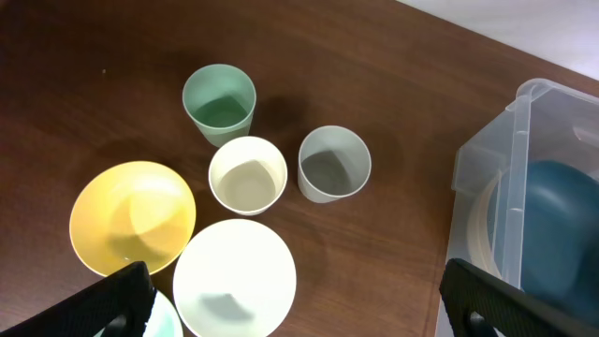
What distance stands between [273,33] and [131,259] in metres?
0.363

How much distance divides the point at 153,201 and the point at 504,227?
0.364 m

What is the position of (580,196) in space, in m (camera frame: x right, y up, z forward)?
(0.352, -0.034, 0.377)

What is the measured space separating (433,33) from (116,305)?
1.867 ft

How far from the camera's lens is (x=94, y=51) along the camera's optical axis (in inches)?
16.34

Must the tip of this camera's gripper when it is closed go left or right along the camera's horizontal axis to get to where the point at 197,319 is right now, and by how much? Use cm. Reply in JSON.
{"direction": "left", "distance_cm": 10.4}

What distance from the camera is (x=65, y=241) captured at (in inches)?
13.17

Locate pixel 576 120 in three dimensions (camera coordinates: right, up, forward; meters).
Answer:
(0.306, 0.054, 0.334)

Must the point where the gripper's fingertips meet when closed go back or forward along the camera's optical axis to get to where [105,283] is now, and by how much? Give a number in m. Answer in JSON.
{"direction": "back", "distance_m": 0.019}

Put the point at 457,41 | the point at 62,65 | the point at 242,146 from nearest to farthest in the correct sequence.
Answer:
the point at 242,146 → the point at 62,65 → the point at 457,41

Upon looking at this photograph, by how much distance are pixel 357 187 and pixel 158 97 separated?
0.288 meters

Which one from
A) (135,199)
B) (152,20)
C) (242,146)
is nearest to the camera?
(242,146)

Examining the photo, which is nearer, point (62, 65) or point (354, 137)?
point (354, 137)

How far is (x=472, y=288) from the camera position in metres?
0.080

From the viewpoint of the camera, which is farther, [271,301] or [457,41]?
[457,41]

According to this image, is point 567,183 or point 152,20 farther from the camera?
point 152,20

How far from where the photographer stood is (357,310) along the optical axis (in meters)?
0.350

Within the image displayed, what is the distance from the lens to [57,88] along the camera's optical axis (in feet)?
1.283

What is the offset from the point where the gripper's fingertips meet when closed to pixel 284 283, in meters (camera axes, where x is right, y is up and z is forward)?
(-0.015, -0.085, 0.221)

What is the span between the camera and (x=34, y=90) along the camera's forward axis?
0.386 metres

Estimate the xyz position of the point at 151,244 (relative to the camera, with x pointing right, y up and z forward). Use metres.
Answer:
(-0.169, -0.085, 0.342)

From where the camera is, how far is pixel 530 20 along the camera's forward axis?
472 mm

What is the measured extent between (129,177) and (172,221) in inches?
2.68

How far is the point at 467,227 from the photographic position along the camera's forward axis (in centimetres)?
35.5

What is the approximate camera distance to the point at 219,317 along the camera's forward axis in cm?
32.2

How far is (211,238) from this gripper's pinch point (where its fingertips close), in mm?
244

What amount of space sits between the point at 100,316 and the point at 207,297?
0.283 metres
